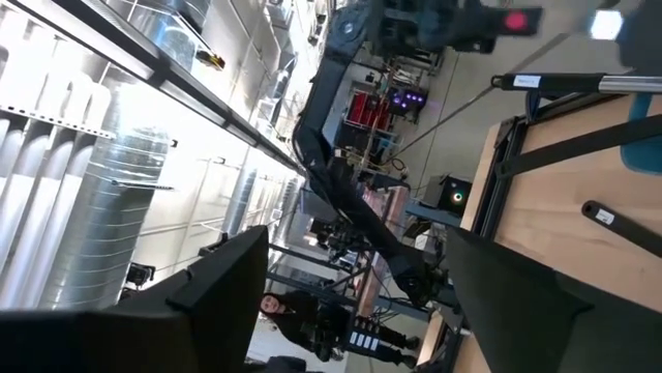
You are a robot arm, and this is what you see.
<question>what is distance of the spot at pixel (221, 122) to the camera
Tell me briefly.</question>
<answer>Its depth is about 3.10 m.</answer>
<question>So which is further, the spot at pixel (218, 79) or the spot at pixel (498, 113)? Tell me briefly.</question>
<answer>The more distant is the spot at pixel (218, 79).</answer>
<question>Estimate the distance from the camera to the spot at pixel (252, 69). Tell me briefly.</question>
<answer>It's roughly 4.64 m from the lens.</answer>
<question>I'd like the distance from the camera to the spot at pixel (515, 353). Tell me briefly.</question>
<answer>Estimated at 0.07 m.</answer>
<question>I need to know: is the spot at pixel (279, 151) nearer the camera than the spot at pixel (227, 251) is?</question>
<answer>No.</answer>
